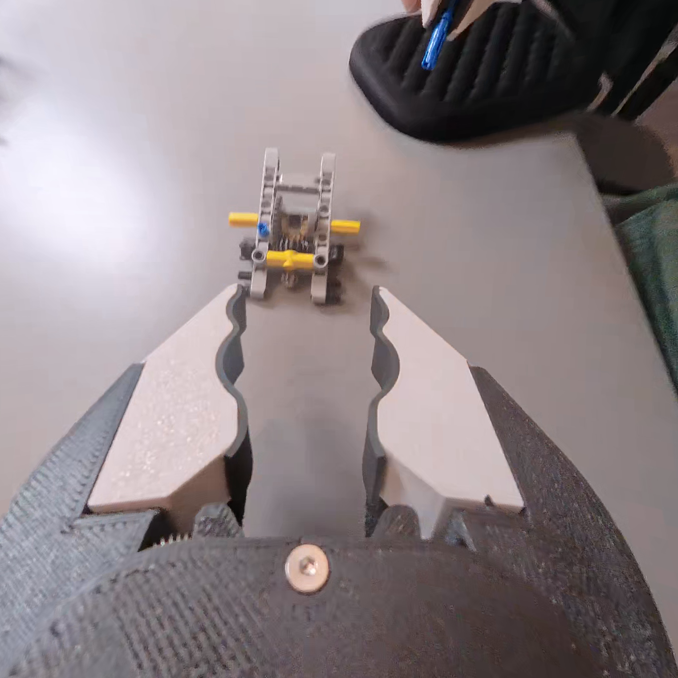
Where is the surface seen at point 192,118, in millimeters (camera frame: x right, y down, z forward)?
(-105, -156, 238)

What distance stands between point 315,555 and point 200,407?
0.041m

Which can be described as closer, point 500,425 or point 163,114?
point 500,425

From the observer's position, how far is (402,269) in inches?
8.36

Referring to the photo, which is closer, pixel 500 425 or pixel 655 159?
pixel 500 425

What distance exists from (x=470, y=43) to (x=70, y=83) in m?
0.298

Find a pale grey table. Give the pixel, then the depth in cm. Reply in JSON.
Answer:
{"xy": [114, 196], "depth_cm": 20.6}

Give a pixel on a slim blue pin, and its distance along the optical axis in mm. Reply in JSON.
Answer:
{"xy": [435, 43], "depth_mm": 130}

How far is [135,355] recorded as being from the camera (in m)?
0.173

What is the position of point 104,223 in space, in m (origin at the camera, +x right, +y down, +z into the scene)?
(-0.140, -0.069, 0.198)

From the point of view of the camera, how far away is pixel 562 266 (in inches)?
8.93

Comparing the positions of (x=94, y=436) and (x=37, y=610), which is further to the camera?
(x=94, y=436)

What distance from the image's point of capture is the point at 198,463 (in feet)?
0.220

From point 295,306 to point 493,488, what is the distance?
0.473 ft

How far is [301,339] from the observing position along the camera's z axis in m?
0.188

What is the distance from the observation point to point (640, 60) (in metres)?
0.730

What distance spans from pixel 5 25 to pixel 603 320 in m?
0.477

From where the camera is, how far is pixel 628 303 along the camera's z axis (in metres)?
0.222

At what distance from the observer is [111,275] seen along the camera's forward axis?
18.7 centimetres
